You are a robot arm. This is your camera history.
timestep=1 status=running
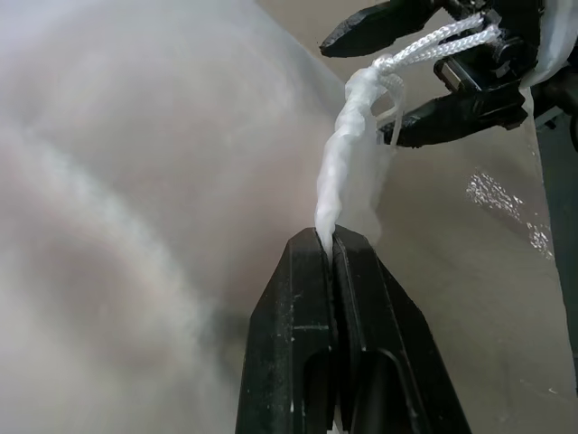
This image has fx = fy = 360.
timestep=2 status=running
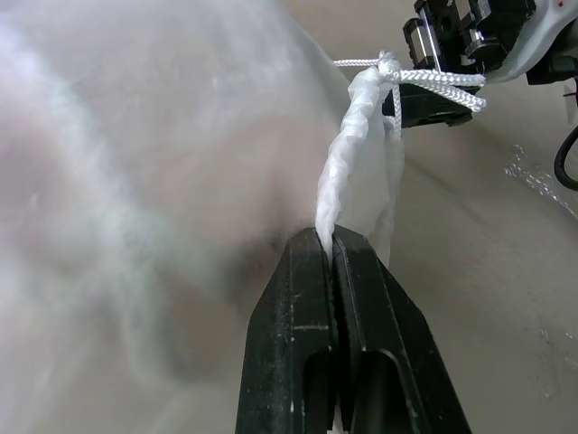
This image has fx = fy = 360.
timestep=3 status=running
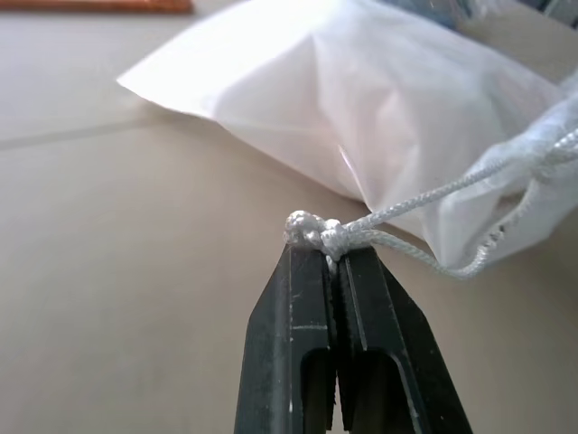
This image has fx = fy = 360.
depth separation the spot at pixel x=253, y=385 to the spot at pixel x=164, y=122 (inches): 5.9
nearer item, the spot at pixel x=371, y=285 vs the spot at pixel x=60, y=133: spot at pixel x=371, y=285
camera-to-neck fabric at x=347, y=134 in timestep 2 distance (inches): 3.8
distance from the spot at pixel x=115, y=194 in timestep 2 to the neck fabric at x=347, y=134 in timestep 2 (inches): 2.4
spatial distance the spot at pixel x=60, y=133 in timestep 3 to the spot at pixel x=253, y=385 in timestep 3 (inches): 7.5
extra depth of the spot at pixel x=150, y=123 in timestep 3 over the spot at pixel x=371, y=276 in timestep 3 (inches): 5.3
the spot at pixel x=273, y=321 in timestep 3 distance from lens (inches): 2.5
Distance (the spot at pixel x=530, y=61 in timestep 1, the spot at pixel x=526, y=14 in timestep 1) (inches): 0.8
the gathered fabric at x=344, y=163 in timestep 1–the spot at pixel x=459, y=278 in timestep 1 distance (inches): 5.6
